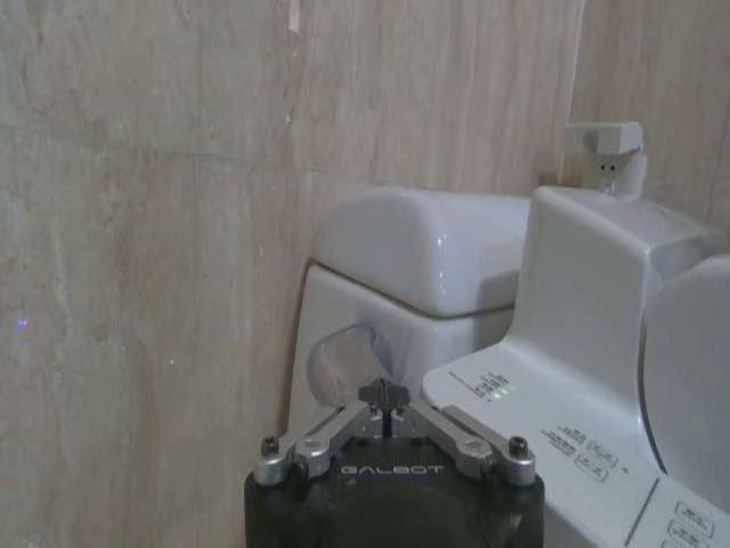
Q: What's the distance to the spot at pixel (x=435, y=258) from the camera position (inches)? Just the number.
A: 10.9
